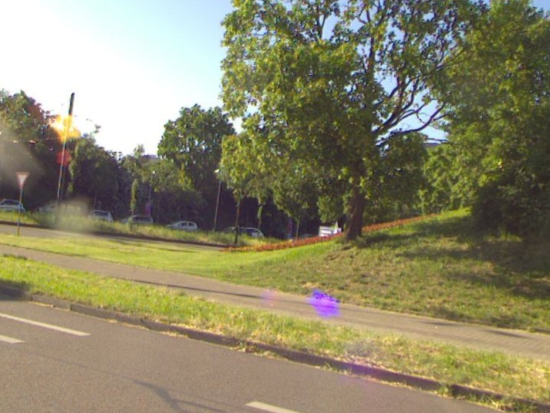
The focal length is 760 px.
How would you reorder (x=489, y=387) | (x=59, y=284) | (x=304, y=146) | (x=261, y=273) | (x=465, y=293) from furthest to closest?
(x=261, y=273) > (x=304, y=146) > (x=465, y=293) > (x=59, y=284) > (x=489, y=387)

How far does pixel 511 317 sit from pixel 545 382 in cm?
696

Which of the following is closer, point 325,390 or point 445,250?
point 325,390

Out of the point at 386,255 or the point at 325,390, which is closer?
the point at 325,390

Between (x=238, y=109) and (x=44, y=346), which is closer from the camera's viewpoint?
(x=44, y=346)

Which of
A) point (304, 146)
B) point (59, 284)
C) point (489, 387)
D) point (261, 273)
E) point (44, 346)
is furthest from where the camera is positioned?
point (261, 273)

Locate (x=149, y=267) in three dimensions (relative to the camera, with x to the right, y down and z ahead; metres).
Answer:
(-4.22, 1.97, 25.05)

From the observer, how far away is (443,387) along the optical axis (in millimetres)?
9621

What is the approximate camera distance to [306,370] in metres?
9.84

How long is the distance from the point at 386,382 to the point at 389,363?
0.56 metres

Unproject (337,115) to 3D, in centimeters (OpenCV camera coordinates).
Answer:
(153, -222, 2001)

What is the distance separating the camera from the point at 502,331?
15.9 metres

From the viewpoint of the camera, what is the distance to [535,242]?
21.7 m

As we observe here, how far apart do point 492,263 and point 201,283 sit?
7607 mm

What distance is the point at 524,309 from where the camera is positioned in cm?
1746

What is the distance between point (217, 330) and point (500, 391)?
3880 millimetres

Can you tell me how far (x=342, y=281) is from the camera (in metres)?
21.1

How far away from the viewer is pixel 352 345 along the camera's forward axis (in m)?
11.1

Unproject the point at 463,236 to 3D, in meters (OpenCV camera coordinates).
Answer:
(5.37, 0.88, 23.15)

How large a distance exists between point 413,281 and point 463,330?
4.98m

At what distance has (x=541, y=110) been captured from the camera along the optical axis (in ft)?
69.8

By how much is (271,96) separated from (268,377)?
12.6 metres

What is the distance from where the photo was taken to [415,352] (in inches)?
452
